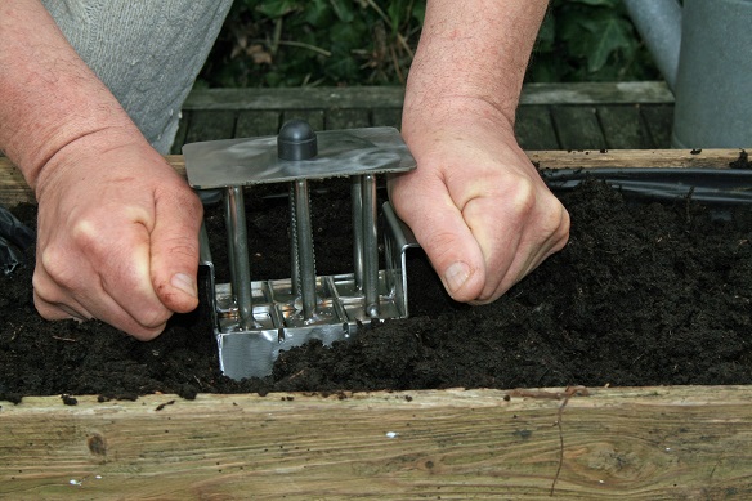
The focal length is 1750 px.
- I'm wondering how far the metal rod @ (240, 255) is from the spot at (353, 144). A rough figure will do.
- Best guess: 8 cm.
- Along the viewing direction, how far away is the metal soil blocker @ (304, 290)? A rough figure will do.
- Close to 90 cm.
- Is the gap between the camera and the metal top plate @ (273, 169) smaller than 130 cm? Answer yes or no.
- Yes.
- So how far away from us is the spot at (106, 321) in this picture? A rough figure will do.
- Roughly 87 cm.
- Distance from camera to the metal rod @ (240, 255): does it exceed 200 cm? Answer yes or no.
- No.
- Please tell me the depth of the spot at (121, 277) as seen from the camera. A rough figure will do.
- I'd estimate 83 cm.
